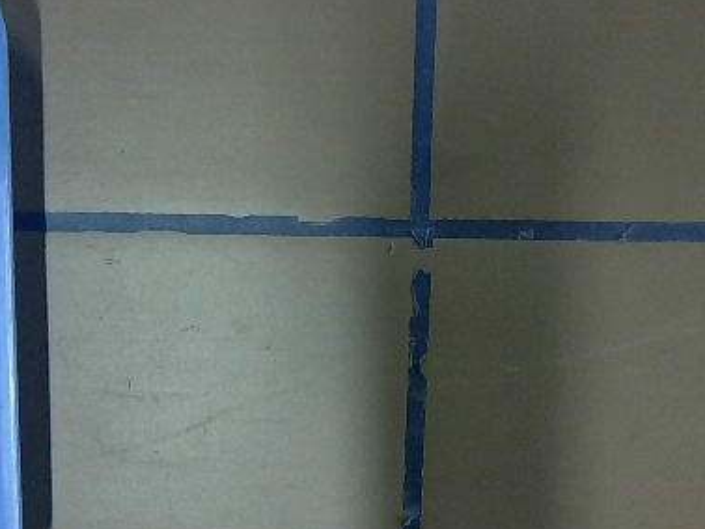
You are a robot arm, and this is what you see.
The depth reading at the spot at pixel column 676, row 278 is 17.6 in.
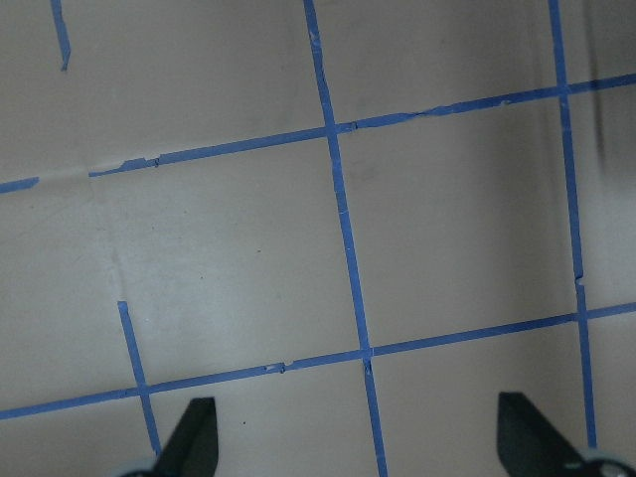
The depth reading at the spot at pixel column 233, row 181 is 18.5 in.
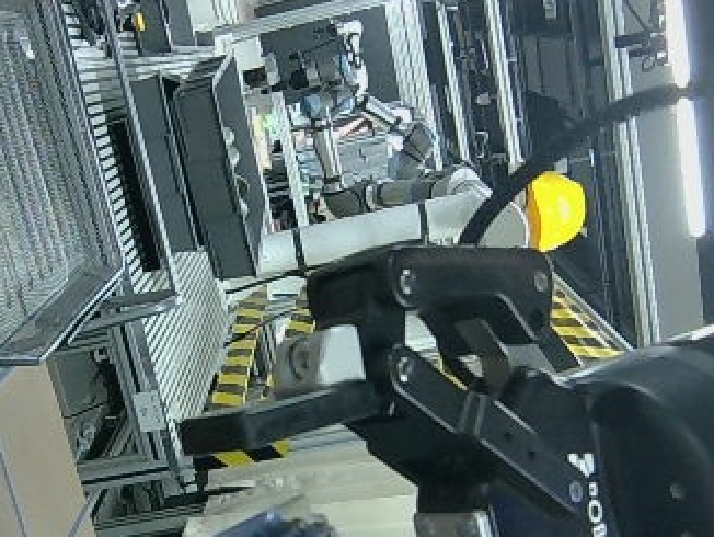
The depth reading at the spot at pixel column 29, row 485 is 44.1 in.
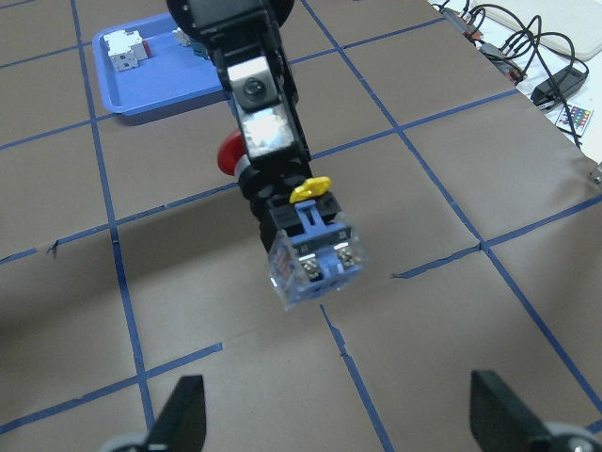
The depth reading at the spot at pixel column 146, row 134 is 29.5 in.
